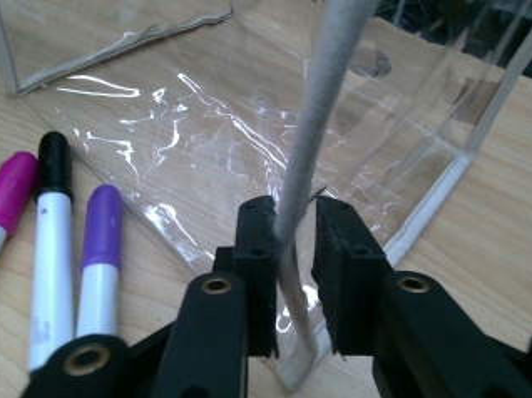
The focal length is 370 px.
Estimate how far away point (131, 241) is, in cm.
17.8
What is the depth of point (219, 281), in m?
0.070
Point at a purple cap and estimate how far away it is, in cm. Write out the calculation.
Position in the image: (101, 246)
Edge pixels: (86, 226), (121, 226)
Span in pixels = 121 - 86 = 35 px
True span ~ 1.5 cm
Depth = focal length * true span / span in pixels = 370 * 1.5 / 35 = 15.9 cm
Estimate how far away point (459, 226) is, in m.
0.213
